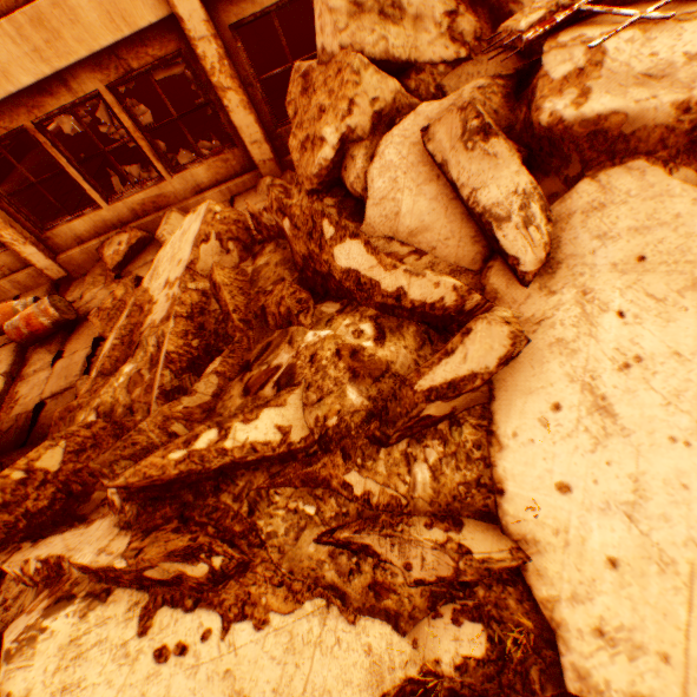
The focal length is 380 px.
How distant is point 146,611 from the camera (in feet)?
8.67

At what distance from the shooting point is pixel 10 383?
652cm

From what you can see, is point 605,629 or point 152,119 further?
point 152,119

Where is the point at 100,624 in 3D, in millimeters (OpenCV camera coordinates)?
(-1651, 1843, 2579)

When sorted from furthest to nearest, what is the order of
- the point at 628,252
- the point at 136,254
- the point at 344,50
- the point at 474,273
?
1. the point at 136,254
2. the point at 344,50
3. the point at 474,273
4. the point at 628,252

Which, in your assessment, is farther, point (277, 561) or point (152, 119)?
point (152, 119)

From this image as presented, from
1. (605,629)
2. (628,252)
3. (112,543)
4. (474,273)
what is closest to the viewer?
(605,629)

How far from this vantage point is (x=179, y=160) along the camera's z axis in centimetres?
885

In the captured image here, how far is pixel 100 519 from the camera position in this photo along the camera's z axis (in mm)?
3150

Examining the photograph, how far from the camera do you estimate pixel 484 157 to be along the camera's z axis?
3400 millimetres

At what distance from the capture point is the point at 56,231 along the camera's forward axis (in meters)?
7.48

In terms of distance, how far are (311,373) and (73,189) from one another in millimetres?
10856

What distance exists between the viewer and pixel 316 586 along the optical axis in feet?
9.39

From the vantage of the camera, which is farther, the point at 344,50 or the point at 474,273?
the point at 344,50

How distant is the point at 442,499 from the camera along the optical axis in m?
2.90

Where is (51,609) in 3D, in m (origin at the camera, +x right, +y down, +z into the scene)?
(-2.01, 1.77, 2.62)

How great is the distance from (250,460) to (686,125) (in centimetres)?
443

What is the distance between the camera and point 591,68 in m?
3.19

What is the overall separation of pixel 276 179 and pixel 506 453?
6.09 metres

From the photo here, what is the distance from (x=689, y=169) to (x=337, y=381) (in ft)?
11.2

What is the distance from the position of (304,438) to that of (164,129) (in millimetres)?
11519

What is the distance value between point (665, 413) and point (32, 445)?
671cm

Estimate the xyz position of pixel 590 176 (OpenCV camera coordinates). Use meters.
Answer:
(2.20, -1.57, 3.37)
